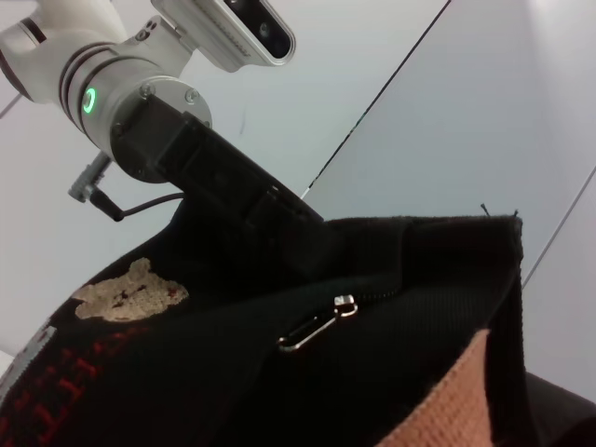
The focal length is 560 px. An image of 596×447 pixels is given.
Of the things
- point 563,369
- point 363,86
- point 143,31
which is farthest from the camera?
point 363,86

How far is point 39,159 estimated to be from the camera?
682 mm

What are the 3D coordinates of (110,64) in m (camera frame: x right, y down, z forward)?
(-0.135, -0.112, 0.397)

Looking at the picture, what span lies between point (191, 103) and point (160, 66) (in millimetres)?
59

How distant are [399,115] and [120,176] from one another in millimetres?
460

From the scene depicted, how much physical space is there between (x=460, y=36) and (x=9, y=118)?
0.702 metres

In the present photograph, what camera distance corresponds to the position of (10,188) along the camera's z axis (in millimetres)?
671

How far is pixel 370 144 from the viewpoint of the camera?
37.03 inches

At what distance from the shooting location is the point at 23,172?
2.215 feet

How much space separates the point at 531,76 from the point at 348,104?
0.288 meters

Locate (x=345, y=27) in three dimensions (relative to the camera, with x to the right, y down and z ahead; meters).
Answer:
(0.066, -0.318, 0.912)

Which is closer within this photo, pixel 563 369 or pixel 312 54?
pixel 563 369

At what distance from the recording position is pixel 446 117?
0.885 m

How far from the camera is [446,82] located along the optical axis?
927 mm

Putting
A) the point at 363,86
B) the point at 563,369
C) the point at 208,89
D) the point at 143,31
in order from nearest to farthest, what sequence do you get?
the point at 143,31 → the point at 563,369 → the point at 208,89 → the point at 363,86

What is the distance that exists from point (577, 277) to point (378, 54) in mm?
517

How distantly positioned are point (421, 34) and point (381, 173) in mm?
292

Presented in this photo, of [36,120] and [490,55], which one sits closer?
[36,120]

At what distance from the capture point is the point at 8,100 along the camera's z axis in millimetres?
647

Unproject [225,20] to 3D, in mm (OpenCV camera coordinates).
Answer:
(-54, -143, 395)

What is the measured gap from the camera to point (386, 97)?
982 mm

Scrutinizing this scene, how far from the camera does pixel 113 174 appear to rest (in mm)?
755

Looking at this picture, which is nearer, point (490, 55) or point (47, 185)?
point (47, 185)
